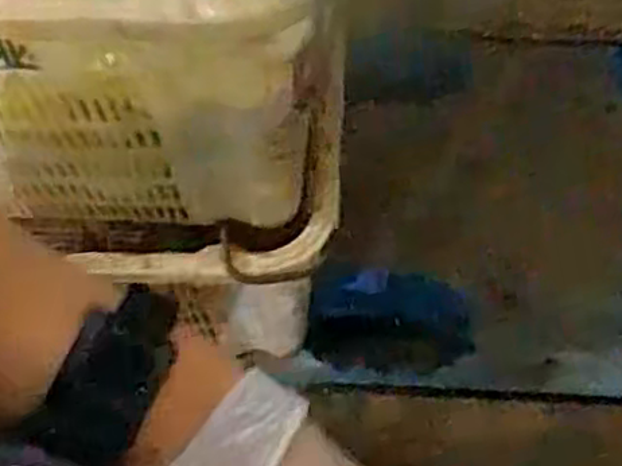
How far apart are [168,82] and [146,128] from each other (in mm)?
71

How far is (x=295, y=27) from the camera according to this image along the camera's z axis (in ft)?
1.894

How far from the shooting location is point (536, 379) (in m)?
1.162

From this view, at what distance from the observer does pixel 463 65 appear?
133.7cm

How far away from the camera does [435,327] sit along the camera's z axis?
1.204 meters

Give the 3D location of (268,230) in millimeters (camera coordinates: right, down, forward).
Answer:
(-40, -2, 864)

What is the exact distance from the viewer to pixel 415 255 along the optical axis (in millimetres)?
1292

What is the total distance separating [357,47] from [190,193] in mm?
597

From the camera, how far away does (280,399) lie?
0.336 m

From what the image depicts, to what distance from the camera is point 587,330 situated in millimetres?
1184

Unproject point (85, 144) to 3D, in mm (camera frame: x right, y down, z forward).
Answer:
(-177, -69, 720)

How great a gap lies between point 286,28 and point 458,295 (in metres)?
0.700

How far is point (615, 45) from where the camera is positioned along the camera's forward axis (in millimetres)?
1330

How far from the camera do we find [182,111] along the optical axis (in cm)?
67.8

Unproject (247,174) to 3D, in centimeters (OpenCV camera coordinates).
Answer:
(-5.4, -5.0, 78.0)

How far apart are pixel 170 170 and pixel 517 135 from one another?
726mm
